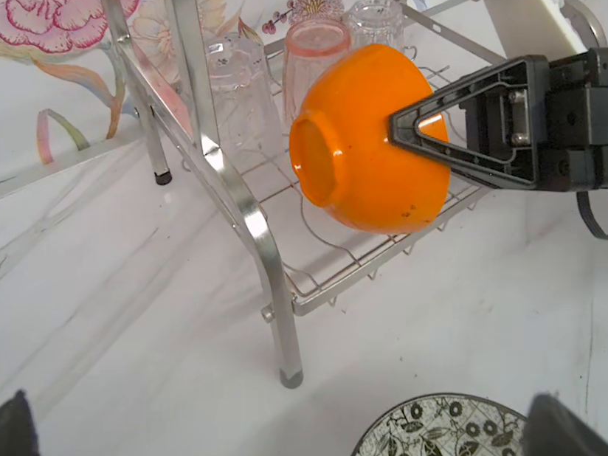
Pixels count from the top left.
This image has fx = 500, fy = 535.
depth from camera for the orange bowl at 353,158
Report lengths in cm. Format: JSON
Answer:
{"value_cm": 27.6}
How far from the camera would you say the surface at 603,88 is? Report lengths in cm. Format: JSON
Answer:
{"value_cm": 24.4}
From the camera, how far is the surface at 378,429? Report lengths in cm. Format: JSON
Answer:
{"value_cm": 26.7}
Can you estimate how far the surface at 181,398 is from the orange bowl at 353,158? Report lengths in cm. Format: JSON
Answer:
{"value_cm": 20.1}
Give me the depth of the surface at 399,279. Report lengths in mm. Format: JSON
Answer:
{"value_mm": 413}
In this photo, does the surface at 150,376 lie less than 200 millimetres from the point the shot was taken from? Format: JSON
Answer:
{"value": false}
